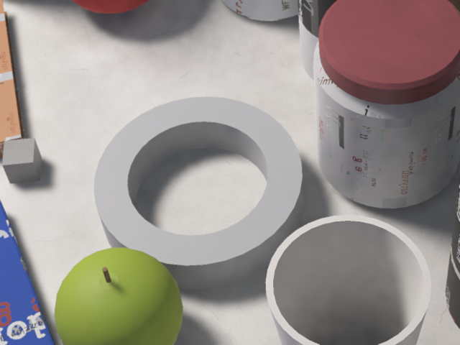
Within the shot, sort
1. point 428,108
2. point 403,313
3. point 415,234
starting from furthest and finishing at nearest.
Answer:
point 415,234
point 428,108
point 403,313

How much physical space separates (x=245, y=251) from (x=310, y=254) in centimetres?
8.8

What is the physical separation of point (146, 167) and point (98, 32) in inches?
4.73

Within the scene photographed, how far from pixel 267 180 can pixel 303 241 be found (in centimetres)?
12.1

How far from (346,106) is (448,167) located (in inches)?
3.19

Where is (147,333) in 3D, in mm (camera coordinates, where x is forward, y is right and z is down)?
(521, -39, 76)

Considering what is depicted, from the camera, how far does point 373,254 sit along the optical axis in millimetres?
484

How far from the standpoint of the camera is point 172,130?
0.62m

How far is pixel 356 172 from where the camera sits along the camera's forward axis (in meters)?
0.58

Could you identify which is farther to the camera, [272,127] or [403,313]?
[272,127]

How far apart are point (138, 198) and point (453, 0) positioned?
21.6 centimetres

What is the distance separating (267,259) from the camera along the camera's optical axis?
1.915ft

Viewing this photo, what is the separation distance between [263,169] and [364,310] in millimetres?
128

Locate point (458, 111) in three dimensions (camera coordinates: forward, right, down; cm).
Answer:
(55.6, 11.4, -3.1)

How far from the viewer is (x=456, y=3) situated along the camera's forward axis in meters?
0.65

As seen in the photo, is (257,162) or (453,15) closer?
(453,15)

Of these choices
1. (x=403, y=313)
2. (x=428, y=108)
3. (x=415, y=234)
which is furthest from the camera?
(x=415, y=234)

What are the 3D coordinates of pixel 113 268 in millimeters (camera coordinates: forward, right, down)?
(528, -55, 46)

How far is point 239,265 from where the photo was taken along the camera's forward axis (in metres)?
0.57

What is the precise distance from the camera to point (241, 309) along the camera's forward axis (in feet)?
1.88

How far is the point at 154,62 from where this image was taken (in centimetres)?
68.3

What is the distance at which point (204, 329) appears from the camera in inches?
22.39
